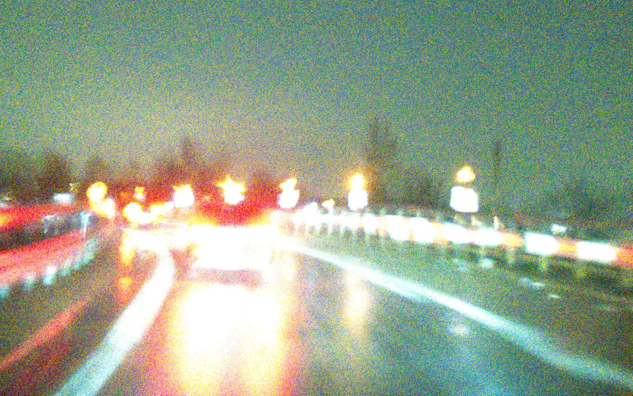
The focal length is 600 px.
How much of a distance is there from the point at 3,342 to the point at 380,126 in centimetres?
1942

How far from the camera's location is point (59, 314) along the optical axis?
820 cm

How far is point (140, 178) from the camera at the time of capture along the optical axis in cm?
5155

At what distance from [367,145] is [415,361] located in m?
18.3

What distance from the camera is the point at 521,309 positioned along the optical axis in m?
9.63

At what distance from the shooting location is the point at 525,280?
13.1 metres

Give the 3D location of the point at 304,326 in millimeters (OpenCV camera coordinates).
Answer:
(-166, 1671, 8204)

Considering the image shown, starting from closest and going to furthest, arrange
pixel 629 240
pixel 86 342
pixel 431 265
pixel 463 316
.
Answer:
pixel 86 342 → pixel 463 316 → pixel 629 240 → pixel 431 265

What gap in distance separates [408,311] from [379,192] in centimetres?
1530

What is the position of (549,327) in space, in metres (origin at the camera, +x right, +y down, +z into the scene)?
(3.22, 1.71, 8.32)

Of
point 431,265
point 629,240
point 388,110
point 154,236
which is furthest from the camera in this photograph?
point 154,236

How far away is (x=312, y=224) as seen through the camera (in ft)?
93.1

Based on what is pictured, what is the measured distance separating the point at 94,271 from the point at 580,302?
986 cm

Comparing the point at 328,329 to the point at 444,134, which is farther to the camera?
the point at 444,134

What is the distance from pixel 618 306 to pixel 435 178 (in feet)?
25.9

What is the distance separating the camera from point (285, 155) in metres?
31.9

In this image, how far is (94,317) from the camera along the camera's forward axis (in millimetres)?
8502

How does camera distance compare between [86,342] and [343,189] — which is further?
[343,189]

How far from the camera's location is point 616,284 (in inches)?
419

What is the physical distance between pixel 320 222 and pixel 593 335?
2077 cm

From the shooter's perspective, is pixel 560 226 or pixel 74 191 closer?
pixel 560 226

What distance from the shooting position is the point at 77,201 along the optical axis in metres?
56.7

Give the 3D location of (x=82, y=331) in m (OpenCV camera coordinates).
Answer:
(-3.02, 1.64, 7.73)
